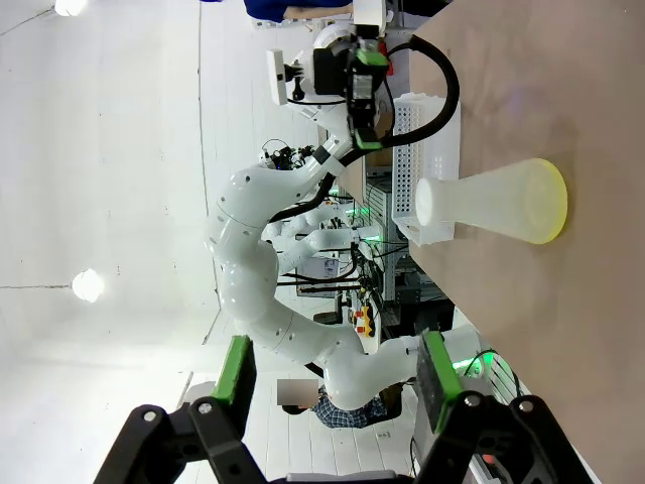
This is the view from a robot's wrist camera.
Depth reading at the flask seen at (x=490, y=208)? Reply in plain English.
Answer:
Around 14.8 inches.
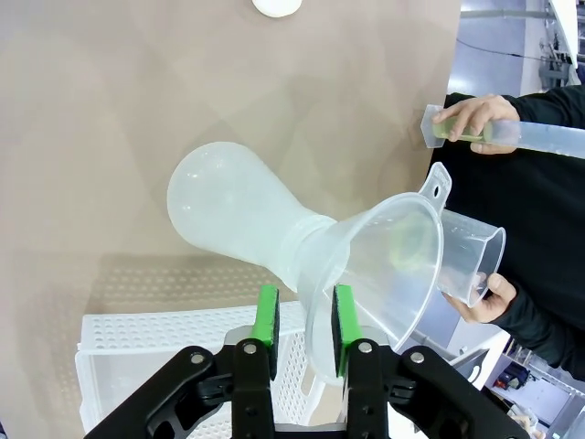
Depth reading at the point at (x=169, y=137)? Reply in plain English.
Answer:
Around 10.8 inches.
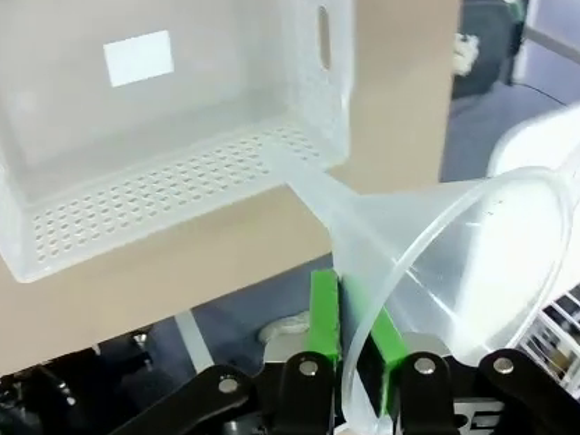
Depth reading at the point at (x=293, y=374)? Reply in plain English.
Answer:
Around 4.1 inches.
